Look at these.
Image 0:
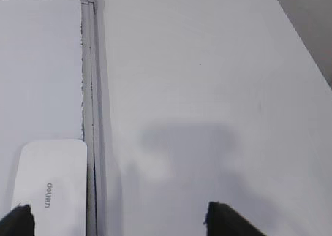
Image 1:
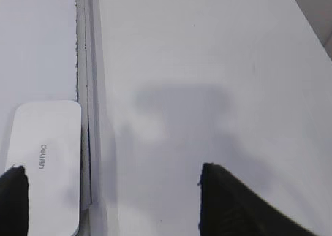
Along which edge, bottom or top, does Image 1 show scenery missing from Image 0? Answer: bottom
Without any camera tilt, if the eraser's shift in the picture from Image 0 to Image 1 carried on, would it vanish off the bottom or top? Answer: top
